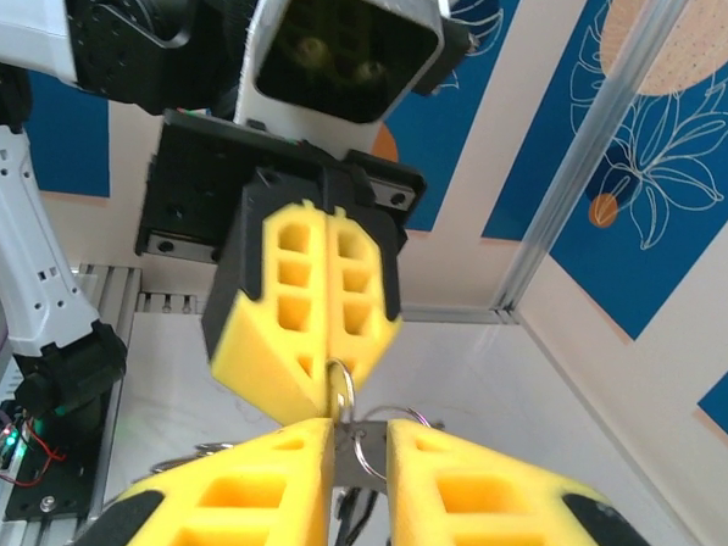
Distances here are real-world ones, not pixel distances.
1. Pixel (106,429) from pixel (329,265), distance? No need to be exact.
515 millimetres.
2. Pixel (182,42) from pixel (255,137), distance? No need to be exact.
108 millimetres.
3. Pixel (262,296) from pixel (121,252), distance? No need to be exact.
724 millimetres.
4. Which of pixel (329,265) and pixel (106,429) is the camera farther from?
Pixel (106,429).
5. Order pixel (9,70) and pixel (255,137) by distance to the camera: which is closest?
Pixel (255,137).
